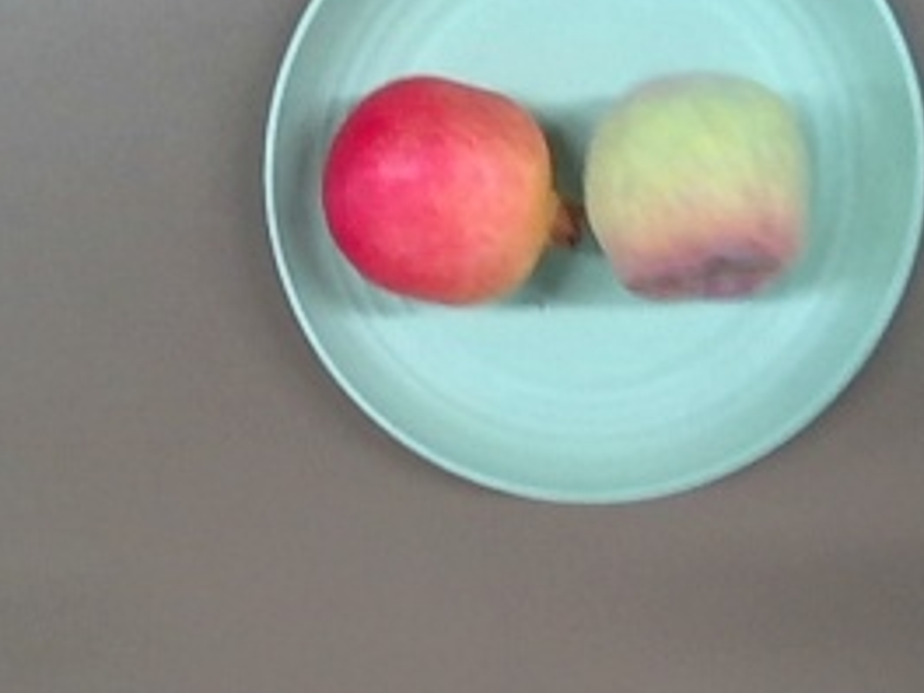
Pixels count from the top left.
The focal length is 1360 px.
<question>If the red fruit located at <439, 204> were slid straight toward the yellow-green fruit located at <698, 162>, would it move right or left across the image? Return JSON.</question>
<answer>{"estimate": "right"}</answer>
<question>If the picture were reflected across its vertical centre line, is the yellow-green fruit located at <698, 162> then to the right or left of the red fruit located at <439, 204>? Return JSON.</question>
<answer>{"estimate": "left"}</answer>
